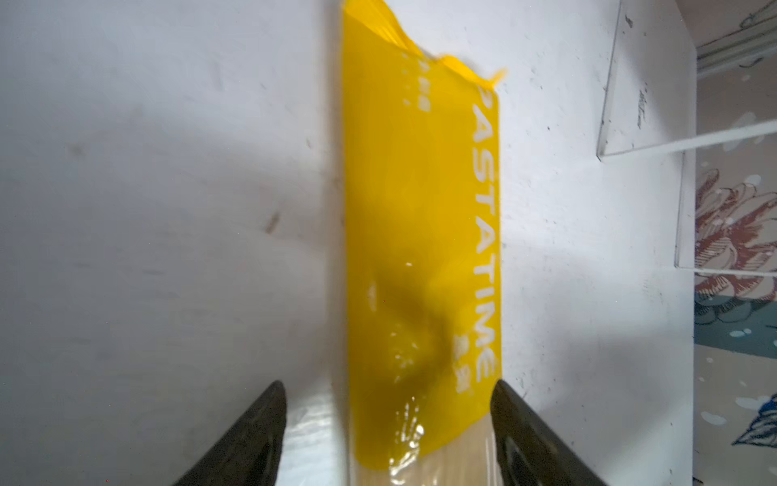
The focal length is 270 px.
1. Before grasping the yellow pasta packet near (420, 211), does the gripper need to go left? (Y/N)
N.
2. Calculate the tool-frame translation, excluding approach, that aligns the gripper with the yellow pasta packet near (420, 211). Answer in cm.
Right: 1.5 cm / up: 4.5 cm.
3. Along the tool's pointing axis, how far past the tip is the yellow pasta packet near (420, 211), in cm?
Roughly 4.6 cm.
